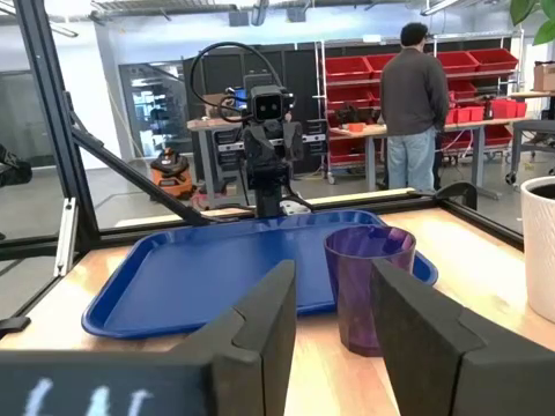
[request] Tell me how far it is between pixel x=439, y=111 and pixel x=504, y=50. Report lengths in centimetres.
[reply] 285.6 cm
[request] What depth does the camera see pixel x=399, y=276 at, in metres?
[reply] 0.087 m
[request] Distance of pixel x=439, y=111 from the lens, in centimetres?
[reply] 255.3 cm
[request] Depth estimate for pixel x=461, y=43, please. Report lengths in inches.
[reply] 183.7 in
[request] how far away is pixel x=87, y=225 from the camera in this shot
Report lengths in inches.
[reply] 28.9 in
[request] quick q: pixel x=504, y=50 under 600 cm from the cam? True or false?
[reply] true
